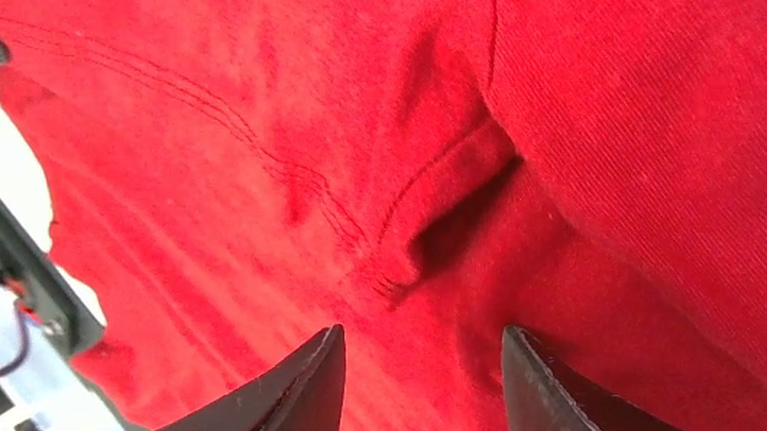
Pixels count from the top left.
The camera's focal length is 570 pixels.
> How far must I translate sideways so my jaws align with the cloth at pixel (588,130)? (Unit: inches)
Laterally, the cloth at pixel (588,130) lies away from the gripper tips by 1.2 inches right.
